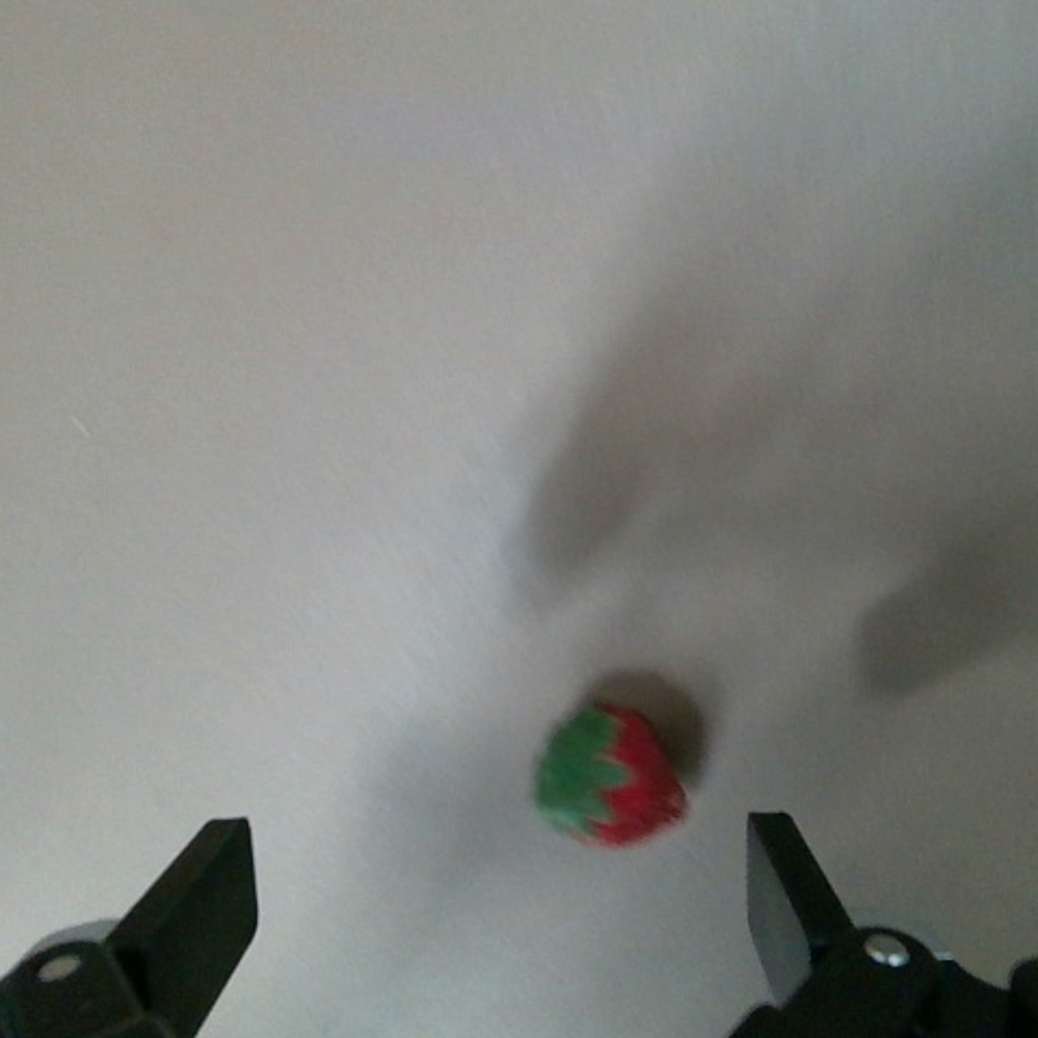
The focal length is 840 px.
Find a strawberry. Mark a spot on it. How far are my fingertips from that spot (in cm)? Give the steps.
Where the fingertips would meet: pixel (501, 827), depth ≈ 16.4 cm
Strawberry: pixel (610, 790), depth ≈ 18.3 cm
Ahead = object depth − fingertip depth = 18.3 − 16.4 = 1.9 cm
Right of the fingertips ≈ 2.3 cm
Down from the fingertips ≈ -0.1 cm
Straight-line distance = √(ahead² + right² + down²) = √(1.9² + 2.3² + (-0.1)²) = 3.0 cm
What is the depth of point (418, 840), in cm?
23.3
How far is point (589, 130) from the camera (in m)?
0.154
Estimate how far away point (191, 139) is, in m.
0.180
